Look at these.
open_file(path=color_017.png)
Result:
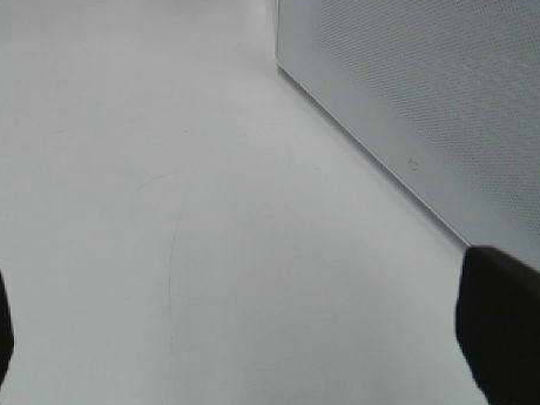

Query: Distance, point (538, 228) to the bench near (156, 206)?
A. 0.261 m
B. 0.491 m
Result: A
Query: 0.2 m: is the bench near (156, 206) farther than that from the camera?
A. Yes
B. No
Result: A
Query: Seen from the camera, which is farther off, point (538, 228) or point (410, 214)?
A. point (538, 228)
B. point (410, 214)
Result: B
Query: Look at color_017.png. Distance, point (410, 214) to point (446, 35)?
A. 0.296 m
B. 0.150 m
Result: B
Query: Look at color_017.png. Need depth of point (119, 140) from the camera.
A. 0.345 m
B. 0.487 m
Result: B
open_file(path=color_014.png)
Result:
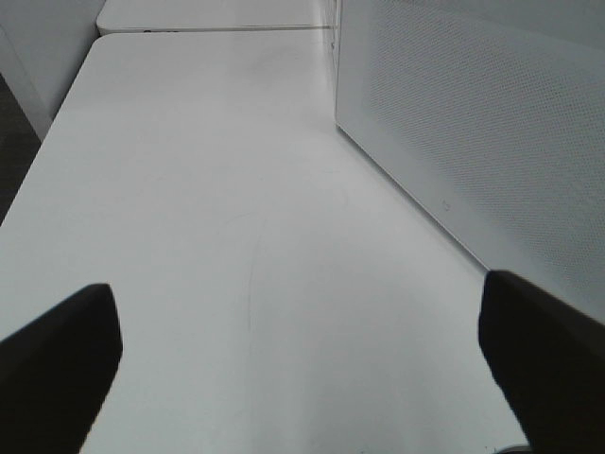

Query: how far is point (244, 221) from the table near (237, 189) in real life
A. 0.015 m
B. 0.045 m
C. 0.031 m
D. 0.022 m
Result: B
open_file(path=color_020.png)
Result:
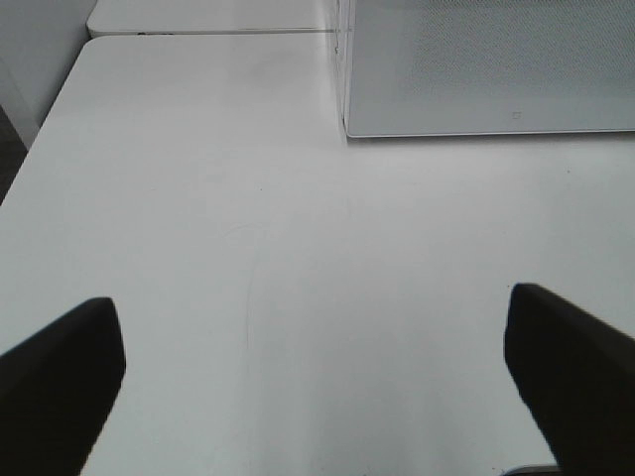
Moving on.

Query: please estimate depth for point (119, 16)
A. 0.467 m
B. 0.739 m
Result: B
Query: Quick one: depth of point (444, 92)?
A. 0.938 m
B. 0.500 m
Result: B
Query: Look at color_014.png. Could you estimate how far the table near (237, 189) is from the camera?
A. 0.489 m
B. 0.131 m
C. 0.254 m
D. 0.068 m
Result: A
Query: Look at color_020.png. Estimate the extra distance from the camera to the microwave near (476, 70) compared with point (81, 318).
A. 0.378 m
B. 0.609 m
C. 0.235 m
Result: A
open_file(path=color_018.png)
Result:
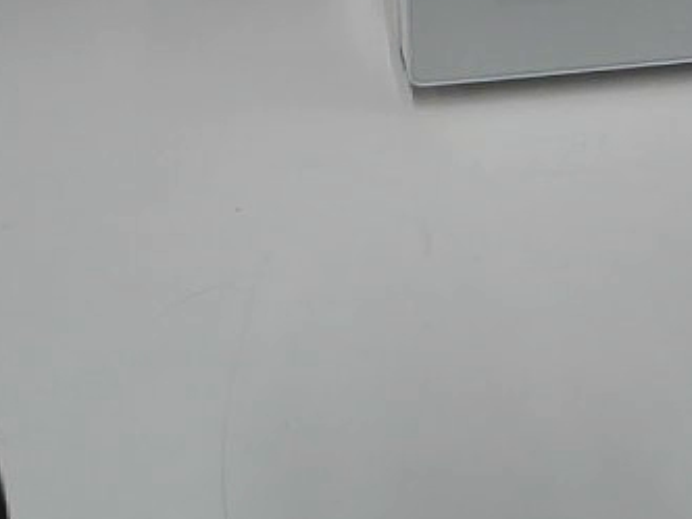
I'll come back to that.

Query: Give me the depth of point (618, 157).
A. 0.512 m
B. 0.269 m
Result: A
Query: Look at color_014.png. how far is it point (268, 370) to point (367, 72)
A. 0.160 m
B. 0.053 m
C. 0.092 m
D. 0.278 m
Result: D
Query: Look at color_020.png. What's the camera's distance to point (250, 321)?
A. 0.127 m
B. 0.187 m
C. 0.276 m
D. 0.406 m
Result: D
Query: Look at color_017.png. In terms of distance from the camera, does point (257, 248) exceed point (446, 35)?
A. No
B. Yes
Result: B
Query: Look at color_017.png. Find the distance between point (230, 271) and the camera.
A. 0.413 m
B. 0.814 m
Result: A
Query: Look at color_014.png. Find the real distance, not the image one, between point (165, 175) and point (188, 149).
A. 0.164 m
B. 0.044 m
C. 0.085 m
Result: B
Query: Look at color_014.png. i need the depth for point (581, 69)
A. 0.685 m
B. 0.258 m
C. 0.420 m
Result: B
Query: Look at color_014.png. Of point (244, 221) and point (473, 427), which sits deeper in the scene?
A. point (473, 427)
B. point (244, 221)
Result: B
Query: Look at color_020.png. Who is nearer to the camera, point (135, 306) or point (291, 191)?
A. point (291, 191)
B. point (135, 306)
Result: B
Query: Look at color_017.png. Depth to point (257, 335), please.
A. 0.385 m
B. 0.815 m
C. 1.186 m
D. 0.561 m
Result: A
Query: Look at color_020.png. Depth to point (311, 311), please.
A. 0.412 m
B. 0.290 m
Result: A
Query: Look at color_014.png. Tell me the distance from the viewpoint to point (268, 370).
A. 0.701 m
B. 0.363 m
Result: B
